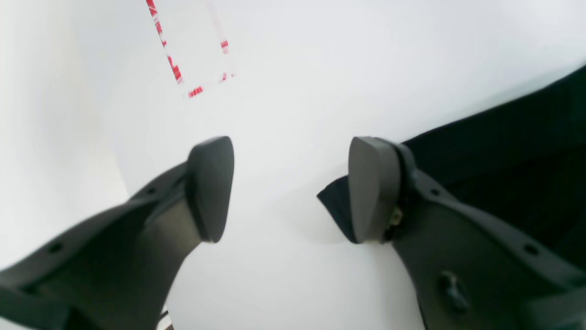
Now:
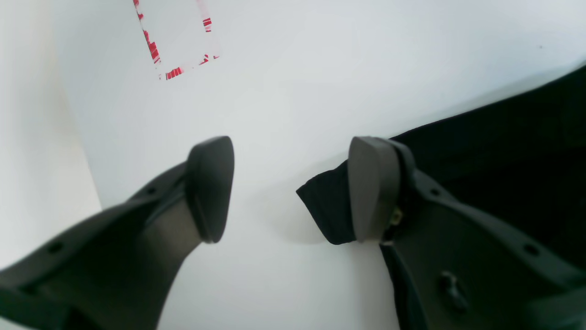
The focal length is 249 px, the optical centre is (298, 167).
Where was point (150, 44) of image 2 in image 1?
[173, 67]
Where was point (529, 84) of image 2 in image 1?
[534, 84]
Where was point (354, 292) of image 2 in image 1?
[376, 288]
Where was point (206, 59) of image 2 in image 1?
[224, 78]
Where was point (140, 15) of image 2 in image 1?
[164, 42]
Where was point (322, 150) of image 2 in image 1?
[338, 156]
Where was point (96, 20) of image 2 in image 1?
[122, 46]
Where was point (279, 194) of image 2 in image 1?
[301, 198]
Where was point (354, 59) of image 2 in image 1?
[364, 69]
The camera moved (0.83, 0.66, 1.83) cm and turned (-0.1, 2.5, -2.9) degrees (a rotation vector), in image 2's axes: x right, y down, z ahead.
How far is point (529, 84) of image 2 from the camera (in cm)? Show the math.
Match in image 1: (534, 84)
Lens distortion: small
Corrected for the turn = (534, 84) rotated by (0.1, -2.5, 2.9) degrees = (518, 98)
Disparity in y = 98 - 84 = 14 px
Pixels from centre = 98 - 167 = -69 px
Depth = (focal length * move down - pixels from centre * move ahead) / disparity = (249 * 0.66 - (-69) * 1.83) / 14 = (164.34 - (-126.27)) / 14 = 290.61 / 14 = 20.8 cm
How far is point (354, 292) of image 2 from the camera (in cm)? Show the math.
Match in image 1: (376, 288)
Lens distortion: small
Corrected for the turn = (376, 288) rotated by (0.1, -2.5, 2.9) degrees = (358, 289)
Disparity in x = 358 - 354 = 4 px, too small to triangulate
Depth by eye ≈ 25.1 cm
